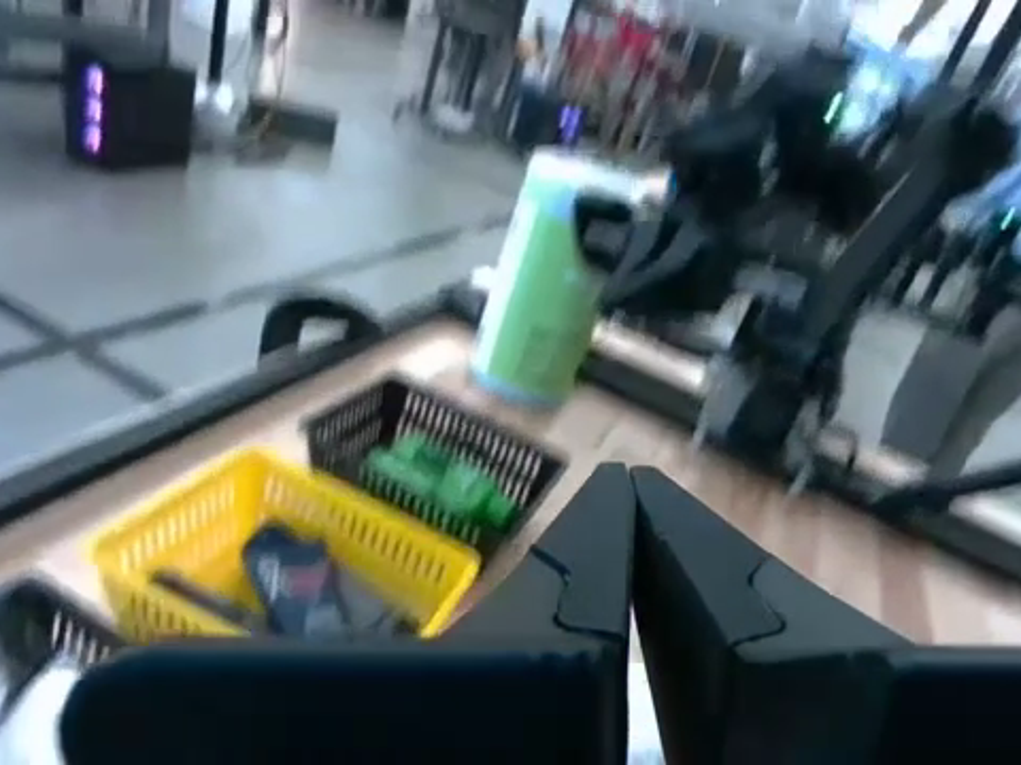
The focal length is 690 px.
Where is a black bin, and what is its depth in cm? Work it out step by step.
Position in the image: (394, 411)
Opposite edges: (337, 406), (531, 515)
Apparent size = √((531 − 337)² + (515 − 406)²) = 223 px
True size ≈ 15.6 cm
Depth = focal length × true size / apparent size = 690 × 15.6 / 223 = 48.3 cm
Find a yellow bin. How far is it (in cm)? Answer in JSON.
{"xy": [186, 532], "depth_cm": 35.9}
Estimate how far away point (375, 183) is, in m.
4.214
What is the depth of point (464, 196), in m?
4.669
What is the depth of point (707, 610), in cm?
6.4
